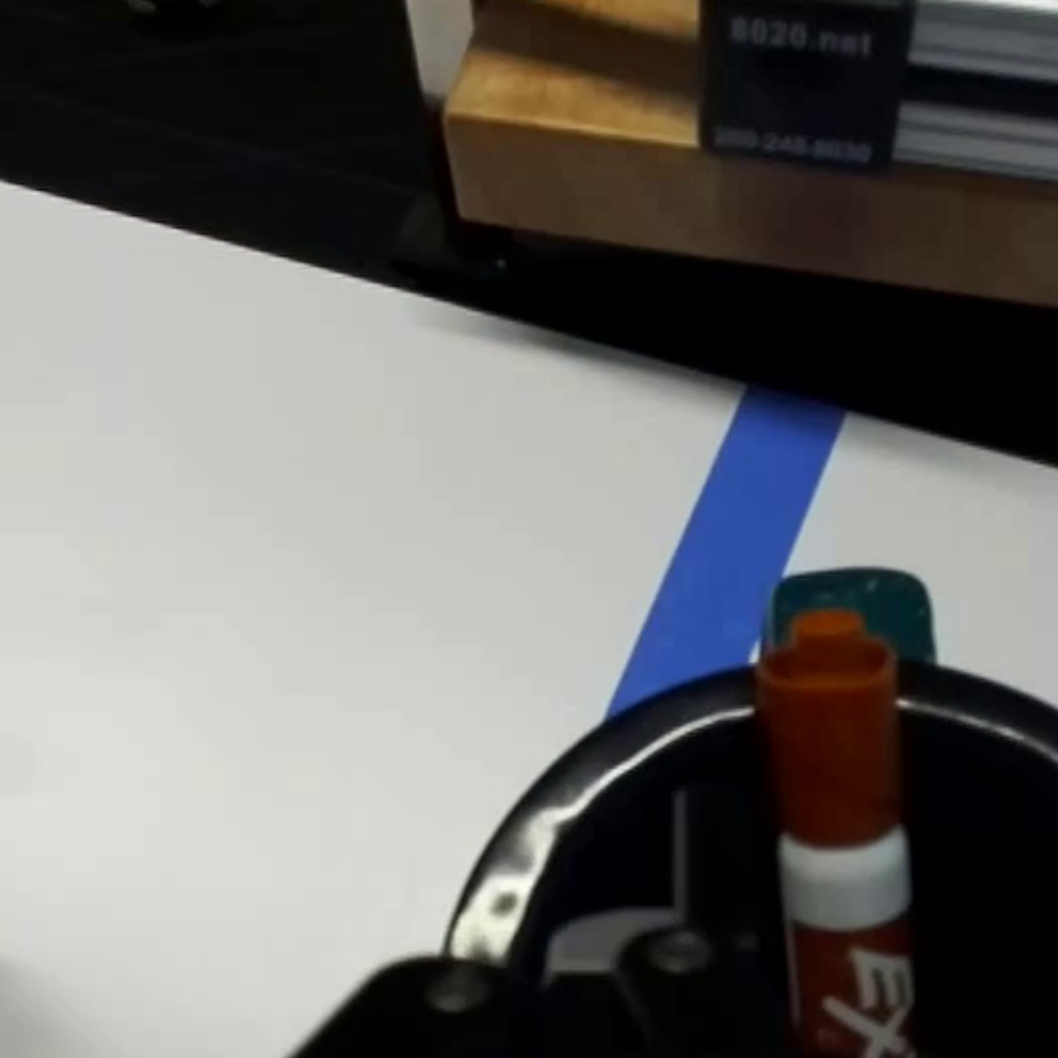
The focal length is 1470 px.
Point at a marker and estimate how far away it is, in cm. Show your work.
Location: (834, 667)
Edge pixels: (782, 874), (908, 866)
Span in the image = sqrt((908 - 782)^2 + (874 - 866)^2) = 126 px
Actual span ≈ 1.7 cm
Distance from the camera = focal length * actual span / span in the image = 1470 * 1.7 / 126 = 19.8 cm
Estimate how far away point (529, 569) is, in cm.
31.7
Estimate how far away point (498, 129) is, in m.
0.302
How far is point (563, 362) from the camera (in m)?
0.342
